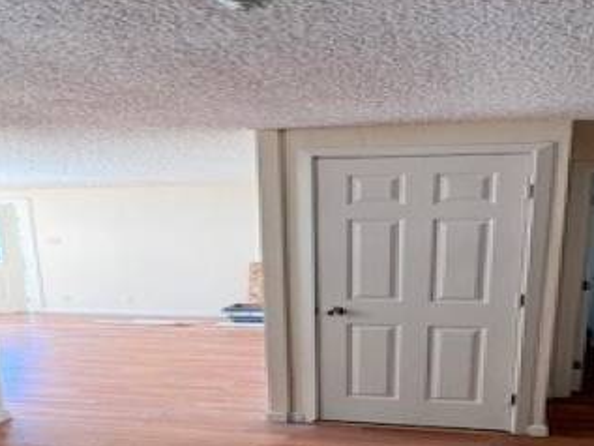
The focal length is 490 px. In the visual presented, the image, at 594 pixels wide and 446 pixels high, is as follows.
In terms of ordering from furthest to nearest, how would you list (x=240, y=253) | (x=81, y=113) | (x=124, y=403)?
(x=240, y=253)
(x=124, y=403)
(x=81, y=113)

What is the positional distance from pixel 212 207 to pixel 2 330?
10.8 ft

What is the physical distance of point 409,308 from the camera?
3.12m

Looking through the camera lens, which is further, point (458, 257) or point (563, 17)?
point (458, 257)

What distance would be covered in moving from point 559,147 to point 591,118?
24cm

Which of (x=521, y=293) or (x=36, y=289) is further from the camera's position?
(x=36, y=289)

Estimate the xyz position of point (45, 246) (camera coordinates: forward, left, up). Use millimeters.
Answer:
(7874, 3839, -477)

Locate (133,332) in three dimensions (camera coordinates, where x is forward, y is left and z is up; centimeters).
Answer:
(638, 209, -151)

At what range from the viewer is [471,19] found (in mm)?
1527

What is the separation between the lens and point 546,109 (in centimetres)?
267

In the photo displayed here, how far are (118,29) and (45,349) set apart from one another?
5.04 m

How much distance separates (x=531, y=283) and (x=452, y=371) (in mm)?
750

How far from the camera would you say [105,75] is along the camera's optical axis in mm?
2138

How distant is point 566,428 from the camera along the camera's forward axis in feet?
10.0

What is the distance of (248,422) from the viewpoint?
10.9ft

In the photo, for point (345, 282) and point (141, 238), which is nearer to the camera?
point (345, 282)

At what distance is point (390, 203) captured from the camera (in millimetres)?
3112

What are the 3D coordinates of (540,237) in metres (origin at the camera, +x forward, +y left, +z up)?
(2.91, -1.49, -0.12)

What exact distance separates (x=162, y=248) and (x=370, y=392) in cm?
495

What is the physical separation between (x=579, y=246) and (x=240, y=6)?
11.1 feet

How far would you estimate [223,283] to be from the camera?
284 inches

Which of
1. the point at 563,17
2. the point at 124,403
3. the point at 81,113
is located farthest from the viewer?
the point at 124,403

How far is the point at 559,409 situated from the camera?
3.40 m
